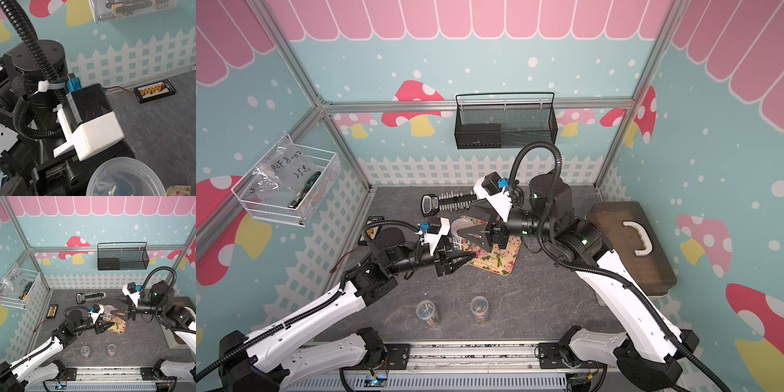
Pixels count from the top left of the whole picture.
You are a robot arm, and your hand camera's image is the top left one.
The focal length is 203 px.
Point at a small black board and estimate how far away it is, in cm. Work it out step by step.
Pixel: (154, 91)
Edge pixels: (135, 96), (172, 85)
Size in the image = sqrt((172 - 135)^2 + (96 - 85)^2) = 39 px
Real size ≈ 15.2 cm
Depth = focal length * real size / size in the image = 203 * 15.2 / 39 = 79.1 cm
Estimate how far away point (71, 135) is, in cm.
16.8
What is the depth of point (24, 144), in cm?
49.8
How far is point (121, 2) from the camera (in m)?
0.57
